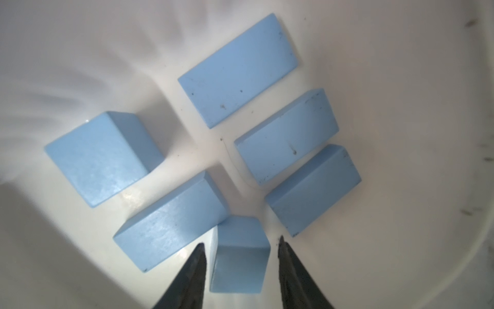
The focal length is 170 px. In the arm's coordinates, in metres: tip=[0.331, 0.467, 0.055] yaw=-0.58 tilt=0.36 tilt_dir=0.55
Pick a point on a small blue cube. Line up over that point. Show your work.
Small blue cube: at (241, 262)
Going straight down, the gripper lands at: (244, 252)
Error right in the image ≈ -0.003 m
Error up in the image ≈ -0.001 m
Image right, in the arm's axes = (cos(yaw), sin(yaw)) = (cos(-0.58), sin(-0.58)) = (0.836, -0.548)
Image up, in the arm's axes = (-sin(yaw), cos(yaw)) = (0.548, 0.836)
Move = error right × image right + error up × image up = -0.003 × (0.836, -0.548) + (-0.001) × (0.548, 0.836) = (-0.003, 0.001) m
New position = tip + move = (0.331, 0.467) + (-0.003, 0.001) = (0.328, 0.468) m
Length of the move = √((-0.003)² + 0.001²) = 0.003 m
Lined up before the move (within 0.02 m)? 0.003 < 0.02, so yes
